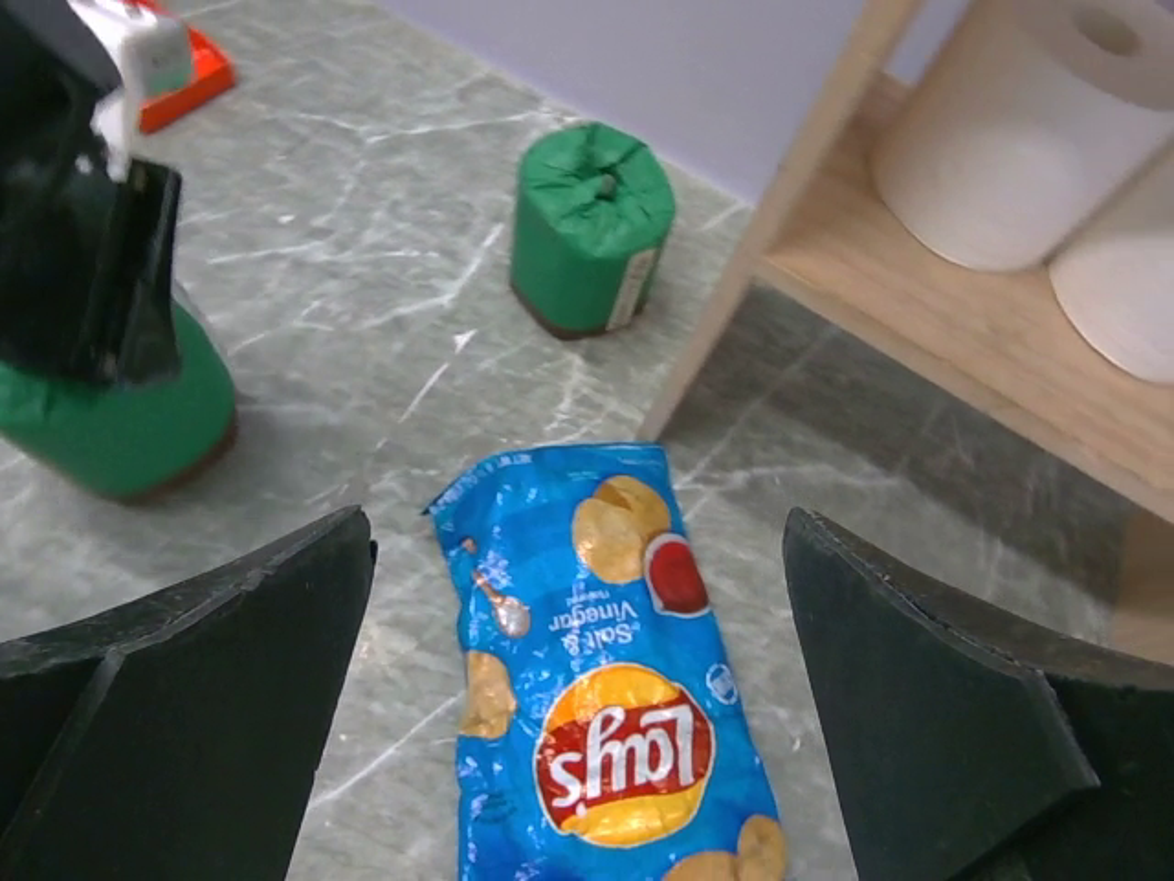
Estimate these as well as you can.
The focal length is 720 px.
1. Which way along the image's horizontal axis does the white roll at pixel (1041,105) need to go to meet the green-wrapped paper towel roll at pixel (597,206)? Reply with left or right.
left
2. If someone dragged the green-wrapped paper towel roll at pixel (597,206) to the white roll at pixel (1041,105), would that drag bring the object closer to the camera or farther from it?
closer
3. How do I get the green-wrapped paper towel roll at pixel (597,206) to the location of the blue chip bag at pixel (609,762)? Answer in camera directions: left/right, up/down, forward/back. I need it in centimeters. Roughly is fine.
1 centimetre right, 33 centimetres down and 8 centimetres back
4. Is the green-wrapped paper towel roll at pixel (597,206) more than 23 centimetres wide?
no
